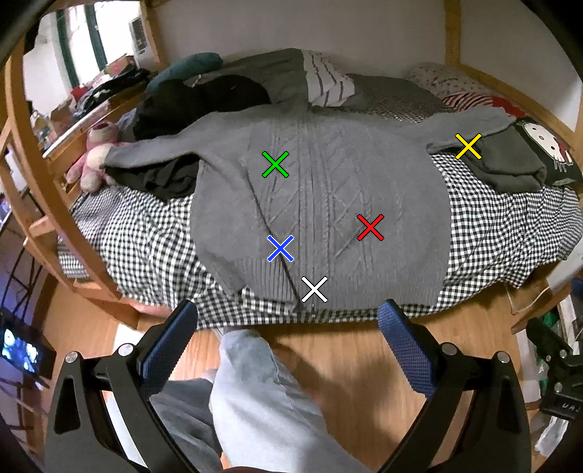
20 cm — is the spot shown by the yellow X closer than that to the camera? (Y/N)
N.

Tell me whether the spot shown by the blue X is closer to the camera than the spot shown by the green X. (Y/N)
Y.

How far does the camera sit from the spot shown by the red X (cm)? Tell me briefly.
The camera is 36.4 cm from the spot shown by the red X.

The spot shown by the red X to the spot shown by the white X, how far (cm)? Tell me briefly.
~14.2 cm

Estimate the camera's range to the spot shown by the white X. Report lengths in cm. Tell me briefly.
It's about 36.1 cm away.

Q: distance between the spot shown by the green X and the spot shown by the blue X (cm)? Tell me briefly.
They're about 18.5 cm apart.

